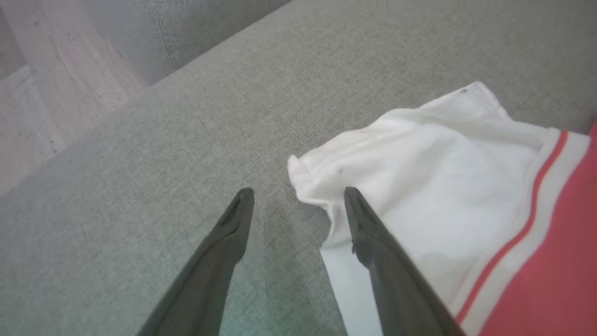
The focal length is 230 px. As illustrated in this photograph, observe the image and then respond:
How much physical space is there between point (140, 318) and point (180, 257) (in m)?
0.034

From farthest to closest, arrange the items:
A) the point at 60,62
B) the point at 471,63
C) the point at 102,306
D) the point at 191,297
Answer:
1. the point at 60,62
2. the point at 471,63
3. the point at 102,306
4. the point at 191,297

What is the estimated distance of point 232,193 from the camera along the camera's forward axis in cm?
12.2

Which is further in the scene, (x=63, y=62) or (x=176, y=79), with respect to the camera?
(x=63, y=62)

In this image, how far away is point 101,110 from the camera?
56.6 centimetres

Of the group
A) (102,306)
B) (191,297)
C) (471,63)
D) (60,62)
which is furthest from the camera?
(60,62)

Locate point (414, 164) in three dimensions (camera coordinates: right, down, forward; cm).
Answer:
(5.8, -0.6, 11.2)

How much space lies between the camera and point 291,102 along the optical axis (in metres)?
0.138

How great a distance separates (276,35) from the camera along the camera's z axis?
0.160 m

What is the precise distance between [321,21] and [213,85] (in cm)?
9.0

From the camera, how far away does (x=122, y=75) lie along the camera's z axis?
0.594 meters

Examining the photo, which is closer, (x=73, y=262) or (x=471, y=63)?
(x=73, y=262)

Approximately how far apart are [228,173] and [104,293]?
0.286 ft

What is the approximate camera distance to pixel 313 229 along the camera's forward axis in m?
0.114

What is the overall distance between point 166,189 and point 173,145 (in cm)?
2.7

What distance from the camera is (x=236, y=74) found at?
0.151 meters

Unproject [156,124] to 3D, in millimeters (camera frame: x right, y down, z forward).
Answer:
(-90, -33, 143)

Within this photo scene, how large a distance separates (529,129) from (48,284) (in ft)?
0.895

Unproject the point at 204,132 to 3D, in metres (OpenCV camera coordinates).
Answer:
(-0.056, -0.027, 0.136)

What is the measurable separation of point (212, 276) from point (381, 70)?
0.144m

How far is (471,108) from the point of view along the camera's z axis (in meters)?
0.129

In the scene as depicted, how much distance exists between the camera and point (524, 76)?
135mm
